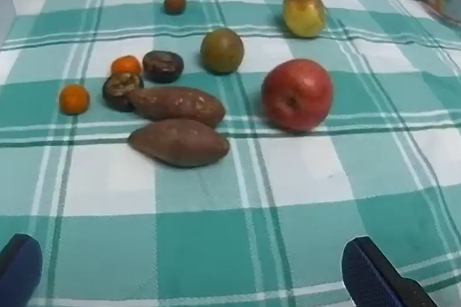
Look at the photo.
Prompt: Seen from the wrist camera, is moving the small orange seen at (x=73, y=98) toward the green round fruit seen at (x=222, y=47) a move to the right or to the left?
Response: Right

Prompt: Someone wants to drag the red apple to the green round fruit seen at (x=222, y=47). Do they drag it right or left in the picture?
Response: Left

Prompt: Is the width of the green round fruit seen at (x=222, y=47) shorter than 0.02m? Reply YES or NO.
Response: NO

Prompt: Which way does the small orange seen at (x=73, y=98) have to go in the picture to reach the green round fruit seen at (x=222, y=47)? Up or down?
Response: Up

